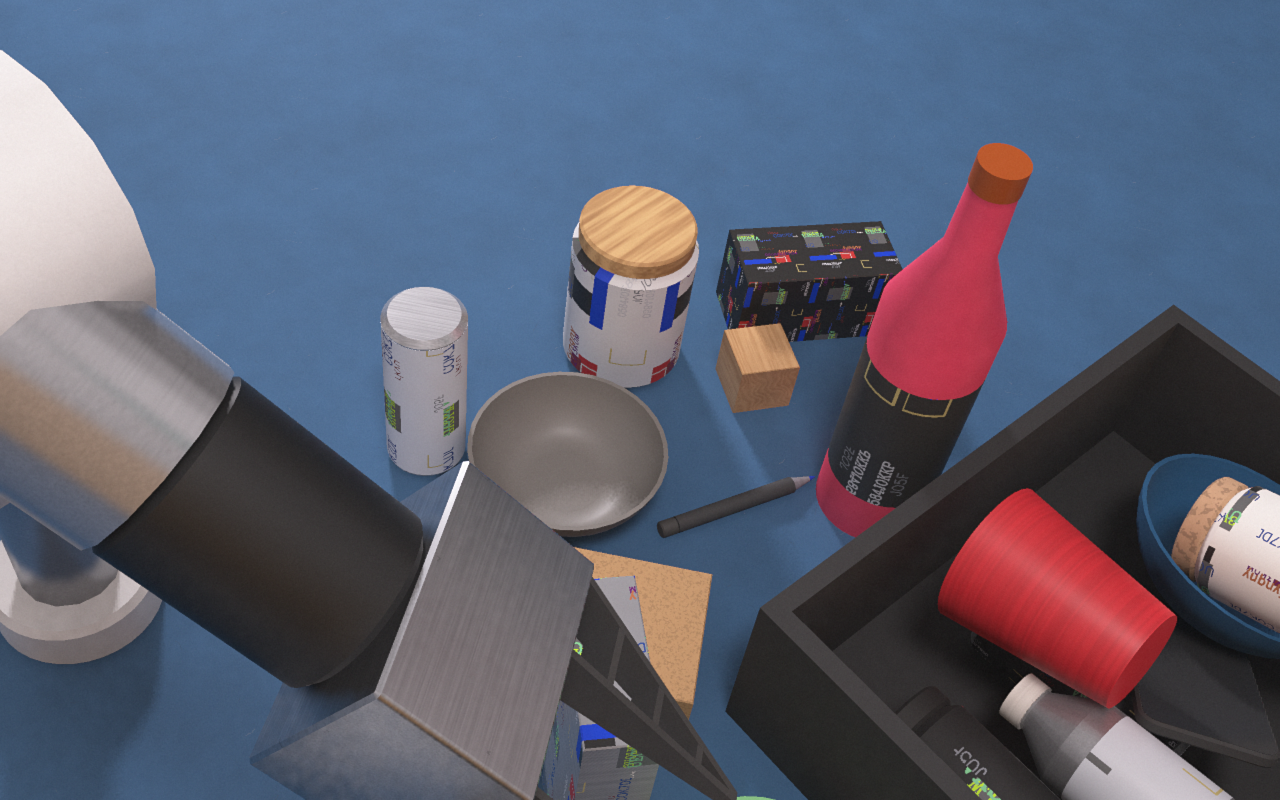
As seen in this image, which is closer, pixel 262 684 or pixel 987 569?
pixel 987 569

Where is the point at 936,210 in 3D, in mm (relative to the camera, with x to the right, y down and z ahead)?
(252, -161, 1152)

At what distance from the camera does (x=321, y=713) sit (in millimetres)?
332

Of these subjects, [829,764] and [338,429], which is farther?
[338,429]

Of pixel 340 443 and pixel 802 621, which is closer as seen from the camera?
pixel 802 621

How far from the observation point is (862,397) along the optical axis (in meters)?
0.842

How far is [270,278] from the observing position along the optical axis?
3.332 feet

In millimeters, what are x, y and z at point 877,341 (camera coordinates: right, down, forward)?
(142, -35, 809)

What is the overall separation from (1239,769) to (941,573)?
214 millimetres

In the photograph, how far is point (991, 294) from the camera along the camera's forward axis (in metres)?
0.768

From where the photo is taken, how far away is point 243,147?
1.107 meters

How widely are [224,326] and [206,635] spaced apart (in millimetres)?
256

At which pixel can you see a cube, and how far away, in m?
(757, 367), 0.953 m

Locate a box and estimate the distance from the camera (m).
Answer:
[806,278], 0.982 m

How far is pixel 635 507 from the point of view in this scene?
2.841ft

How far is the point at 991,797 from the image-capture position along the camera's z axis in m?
0.734

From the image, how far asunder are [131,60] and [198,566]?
3.163 feet

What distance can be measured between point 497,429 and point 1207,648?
0.472 meters

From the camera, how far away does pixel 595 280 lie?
0.908 metres
